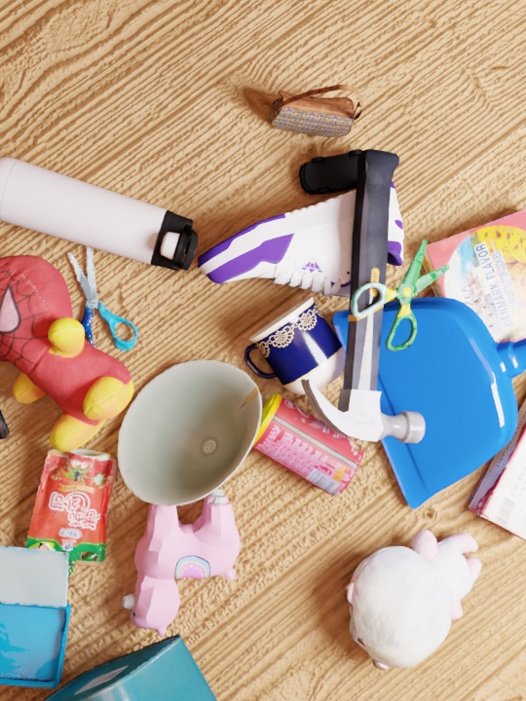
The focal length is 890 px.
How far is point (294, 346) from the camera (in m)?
0.962
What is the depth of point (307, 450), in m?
0.970
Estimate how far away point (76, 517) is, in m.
0.963
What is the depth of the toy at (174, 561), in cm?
98.3
